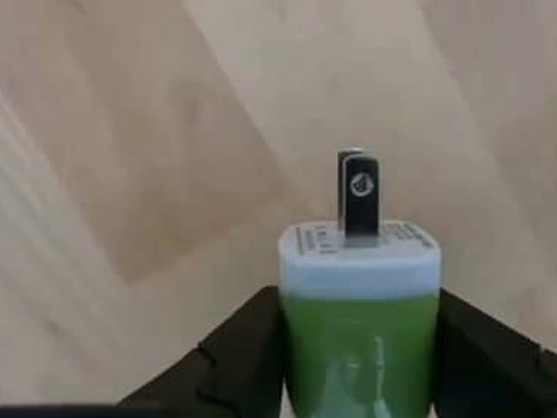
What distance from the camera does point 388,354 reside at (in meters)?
0.083

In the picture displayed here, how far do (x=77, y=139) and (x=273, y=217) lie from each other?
0.168ft

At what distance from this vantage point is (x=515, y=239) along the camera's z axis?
11.7cm

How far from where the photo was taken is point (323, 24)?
0.377ft

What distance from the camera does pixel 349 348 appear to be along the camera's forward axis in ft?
0.275

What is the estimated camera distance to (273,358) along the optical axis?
0.267 feet

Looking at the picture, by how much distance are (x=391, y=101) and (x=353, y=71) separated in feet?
0.038

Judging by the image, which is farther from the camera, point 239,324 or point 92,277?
point 92,277

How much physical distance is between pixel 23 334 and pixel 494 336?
113 mm

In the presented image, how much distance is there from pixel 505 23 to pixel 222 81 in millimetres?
68

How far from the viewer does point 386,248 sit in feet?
0.281

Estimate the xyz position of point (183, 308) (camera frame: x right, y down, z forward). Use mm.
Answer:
(-24, 25, 123)

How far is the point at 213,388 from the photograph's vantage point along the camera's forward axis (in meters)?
0.062

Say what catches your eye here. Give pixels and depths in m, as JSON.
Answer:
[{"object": "small green charger plug", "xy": [358, 345], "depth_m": 0.083}]

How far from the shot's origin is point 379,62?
0.377 ft

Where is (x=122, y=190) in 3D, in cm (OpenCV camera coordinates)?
(-3.8, -0.5, 12.1)

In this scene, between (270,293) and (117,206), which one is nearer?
(270,293)
